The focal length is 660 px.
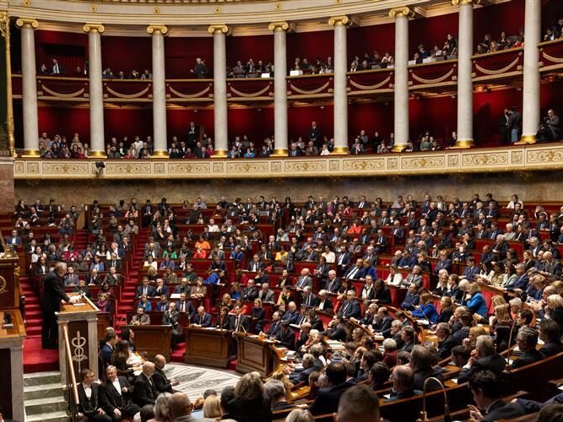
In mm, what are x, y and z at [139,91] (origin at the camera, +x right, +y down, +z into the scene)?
(-5803, -4890, 27238)

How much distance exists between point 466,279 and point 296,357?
3387mm

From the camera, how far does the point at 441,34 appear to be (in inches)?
1012

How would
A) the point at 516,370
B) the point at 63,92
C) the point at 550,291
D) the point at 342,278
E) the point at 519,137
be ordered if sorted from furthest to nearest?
the point at 63,92, the point at 519,137, the point at 342,278, the point at 550,291, the point at 516,370

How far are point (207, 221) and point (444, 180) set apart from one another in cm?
832

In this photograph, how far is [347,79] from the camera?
25.5m

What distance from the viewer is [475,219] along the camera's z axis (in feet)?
57.1

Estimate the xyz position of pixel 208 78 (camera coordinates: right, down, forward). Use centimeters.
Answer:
(-304, -547, 2749)

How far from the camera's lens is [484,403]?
4814mm

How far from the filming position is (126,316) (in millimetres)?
16098

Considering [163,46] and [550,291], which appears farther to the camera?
[163,46]

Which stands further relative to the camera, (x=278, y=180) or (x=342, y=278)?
(x=278, y=180)

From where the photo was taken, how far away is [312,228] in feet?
67.9

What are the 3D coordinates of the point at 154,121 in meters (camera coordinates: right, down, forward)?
(-5.14, -3.65, 27.01)

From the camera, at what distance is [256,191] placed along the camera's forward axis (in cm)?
2640

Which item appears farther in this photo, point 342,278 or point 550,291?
point 342,278

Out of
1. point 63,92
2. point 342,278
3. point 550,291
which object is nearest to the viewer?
point 550,291

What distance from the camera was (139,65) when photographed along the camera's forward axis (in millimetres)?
29294

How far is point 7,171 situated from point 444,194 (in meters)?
14.3

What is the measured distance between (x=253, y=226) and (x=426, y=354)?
15835 millimetres

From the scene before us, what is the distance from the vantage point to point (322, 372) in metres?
7.96

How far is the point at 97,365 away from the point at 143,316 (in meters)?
5.11

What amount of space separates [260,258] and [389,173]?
270 inches
